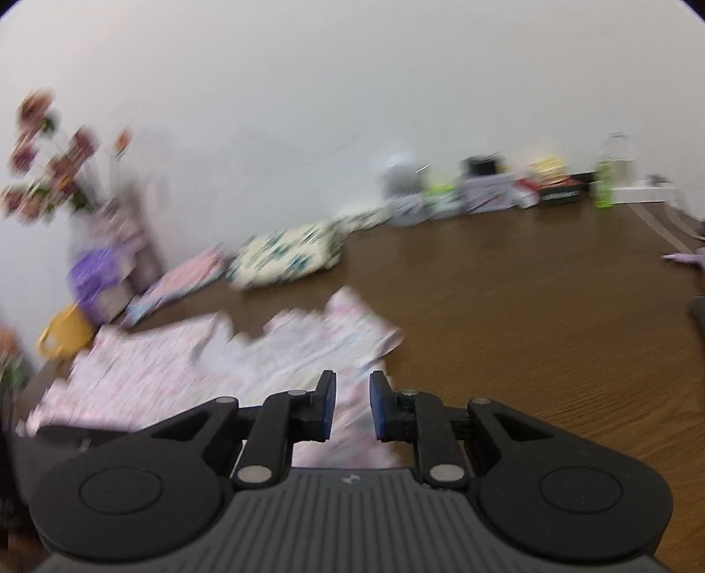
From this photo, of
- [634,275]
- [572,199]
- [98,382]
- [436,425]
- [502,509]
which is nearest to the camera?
[502,509]

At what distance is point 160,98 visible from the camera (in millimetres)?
567

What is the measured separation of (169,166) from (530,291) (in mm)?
772

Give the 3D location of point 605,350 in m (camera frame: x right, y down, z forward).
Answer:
(0.216, 0.045, 0.217)

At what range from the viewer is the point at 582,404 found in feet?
0.609

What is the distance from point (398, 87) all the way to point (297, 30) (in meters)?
0.244

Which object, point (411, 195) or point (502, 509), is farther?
point (411, 195)

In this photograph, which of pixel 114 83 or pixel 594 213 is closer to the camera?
pixel 594 213

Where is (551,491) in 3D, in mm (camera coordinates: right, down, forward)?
(36, 35, 44)

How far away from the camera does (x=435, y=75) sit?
52.6 centimetres

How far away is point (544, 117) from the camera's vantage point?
534 millimetres

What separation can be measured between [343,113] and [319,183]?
0.516 feet

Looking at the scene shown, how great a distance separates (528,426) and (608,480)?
28 millimetres

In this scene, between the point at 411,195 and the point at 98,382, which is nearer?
the point at 98,382

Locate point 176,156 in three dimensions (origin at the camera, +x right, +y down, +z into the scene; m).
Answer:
(-0.411, -0.331, 0.640)

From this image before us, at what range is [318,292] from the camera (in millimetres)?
449

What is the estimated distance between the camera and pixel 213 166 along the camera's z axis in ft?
2.136

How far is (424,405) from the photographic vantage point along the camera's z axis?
9.0cm

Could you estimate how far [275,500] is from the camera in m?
0.048

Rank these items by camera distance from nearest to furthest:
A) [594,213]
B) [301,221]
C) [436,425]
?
[436,425], [594,213], [301,221]

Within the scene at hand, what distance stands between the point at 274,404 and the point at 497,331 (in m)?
0.252

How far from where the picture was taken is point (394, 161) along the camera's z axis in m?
0.564

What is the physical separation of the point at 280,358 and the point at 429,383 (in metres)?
0.147
